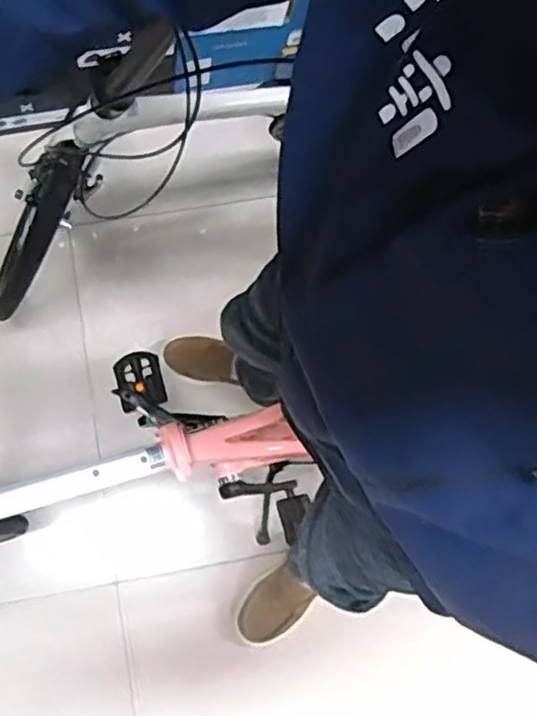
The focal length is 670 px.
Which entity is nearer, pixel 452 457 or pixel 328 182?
pixel 452 457

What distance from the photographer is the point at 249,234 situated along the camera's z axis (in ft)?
5.062

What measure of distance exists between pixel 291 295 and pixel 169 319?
42.80 inches

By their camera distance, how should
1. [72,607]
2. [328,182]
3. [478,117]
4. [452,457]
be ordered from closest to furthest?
[478,117]
[452,457]
[328,182]
[72,607]

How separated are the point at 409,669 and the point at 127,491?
0.633 metres

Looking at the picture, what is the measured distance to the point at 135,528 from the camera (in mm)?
1317

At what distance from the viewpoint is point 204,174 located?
1534mm

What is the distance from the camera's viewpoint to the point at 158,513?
4.372ft

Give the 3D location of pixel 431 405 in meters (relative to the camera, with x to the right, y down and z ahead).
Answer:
(0.063, 0.017, 0.289)

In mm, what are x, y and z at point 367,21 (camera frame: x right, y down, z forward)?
(43, -149, 289)

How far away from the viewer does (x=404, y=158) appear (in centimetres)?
28.0

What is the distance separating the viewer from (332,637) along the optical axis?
1392 millimetres

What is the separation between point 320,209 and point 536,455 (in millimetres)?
146

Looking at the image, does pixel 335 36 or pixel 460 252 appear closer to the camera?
pixel 460 252

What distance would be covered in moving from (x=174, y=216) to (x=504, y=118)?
1336 mm

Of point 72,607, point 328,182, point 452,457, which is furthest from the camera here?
point 72,607

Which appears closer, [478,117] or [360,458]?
[478,117]

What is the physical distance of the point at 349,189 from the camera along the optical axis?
1.021ft

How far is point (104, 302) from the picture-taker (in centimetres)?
142.5

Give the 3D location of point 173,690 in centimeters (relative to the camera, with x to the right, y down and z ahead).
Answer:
(-18.3, 59.5, 128.0)

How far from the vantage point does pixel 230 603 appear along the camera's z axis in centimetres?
135.9

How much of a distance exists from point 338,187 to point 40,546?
111.7 cm

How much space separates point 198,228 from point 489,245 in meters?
1.333
